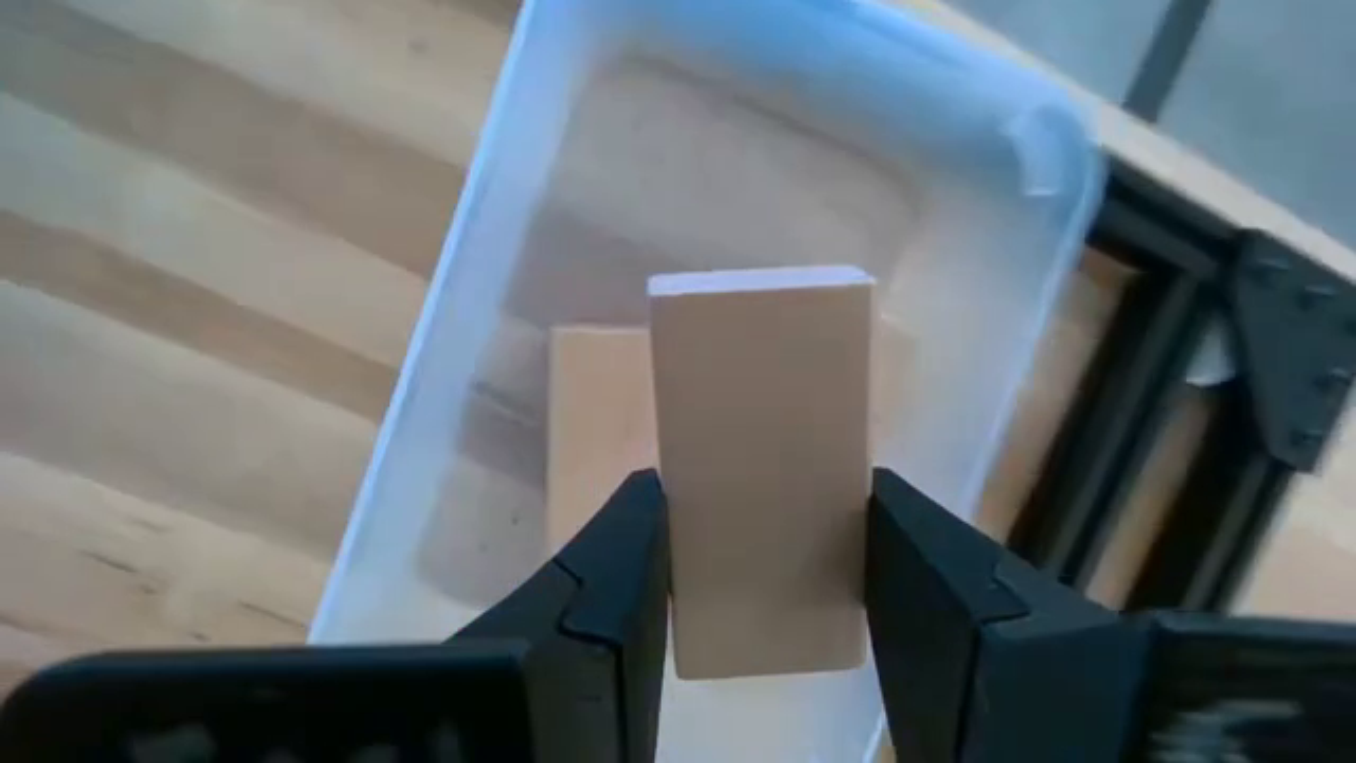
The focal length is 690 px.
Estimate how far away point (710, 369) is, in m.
0.093
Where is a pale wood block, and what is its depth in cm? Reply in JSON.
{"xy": [600, 435], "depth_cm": 18.1}
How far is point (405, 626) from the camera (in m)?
0.209
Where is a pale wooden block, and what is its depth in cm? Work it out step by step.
Pixel: (759, 331)
Endpoints: (663, 477), (866, 466)
Span in the image = sqrt((866 - 663)**2 + (477 - 466)**2) = 203 px
Real span ~ 2.8 cm
Distance from the camera = focal length * real span / span in the image = 690 * 2.8 / 203 = 9.5 cm
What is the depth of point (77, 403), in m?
0.187
